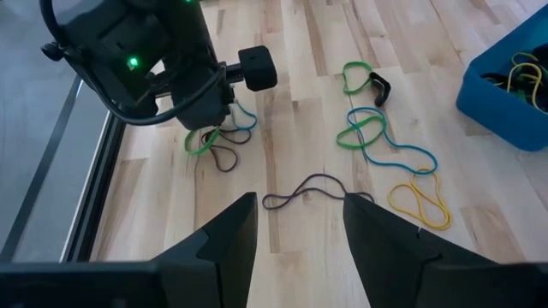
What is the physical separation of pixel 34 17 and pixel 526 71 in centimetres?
354.0

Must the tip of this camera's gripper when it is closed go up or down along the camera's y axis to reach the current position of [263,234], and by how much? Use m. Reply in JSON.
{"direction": "down", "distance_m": 0.074}

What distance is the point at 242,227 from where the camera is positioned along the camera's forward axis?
0.077m

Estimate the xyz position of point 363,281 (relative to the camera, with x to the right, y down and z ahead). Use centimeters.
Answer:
(2.8, 4.0, 8.8)

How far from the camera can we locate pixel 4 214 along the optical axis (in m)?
1.534

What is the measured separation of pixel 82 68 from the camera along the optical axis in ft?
0.711

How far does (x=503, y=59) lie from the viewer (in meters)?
0.385

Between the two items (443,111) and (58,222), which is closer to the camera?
(443,111)

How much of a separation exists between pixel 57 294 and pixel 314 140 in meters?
0.361

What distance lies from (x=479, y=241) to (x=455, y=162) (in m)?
0.097

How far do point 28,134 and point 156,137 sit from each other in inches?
78.62

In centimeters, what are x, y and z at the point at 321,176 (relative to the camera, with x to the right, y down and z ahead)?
(5.8, 2.6, 35.7)

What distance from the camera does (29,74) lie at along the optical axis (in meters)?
2.118

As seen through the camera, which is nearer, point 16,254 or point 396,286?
point 396,286

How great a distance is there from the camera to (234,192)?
36.4cm

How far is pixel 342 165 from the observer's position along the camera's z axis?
36.0 centimetres

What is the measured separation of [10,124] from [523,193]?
2624 millimetres

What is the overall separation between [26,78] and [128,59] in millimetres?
2649

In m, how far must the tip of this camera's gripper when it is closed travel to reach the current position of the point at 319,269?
0.223

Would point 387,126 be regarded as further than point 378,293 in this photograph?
Yes

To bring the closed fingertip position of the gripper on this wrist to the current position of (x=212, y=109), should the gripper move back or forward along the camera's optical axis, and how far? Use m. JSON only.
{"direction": "forward", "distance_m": 0.182}

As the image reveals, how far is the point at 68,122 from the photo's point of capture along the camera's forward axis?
182.0cm

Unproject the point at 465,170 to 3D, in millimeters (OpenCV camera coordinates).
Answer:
(230, 17, 335)

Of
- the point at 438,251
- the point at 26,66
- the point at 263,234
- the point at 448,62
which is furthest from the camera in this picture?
the point at 26,66

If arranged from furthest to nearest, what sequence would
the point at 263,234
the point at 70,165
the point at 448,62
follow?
the point at 70,165, the point at 448,62, the point at 263,234

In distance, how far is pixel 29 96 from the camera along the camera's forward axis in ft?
6.531

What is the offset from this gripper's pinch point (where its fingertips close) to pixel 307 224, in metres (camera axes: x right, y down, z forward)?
(0.027, 0.062, 0.219)
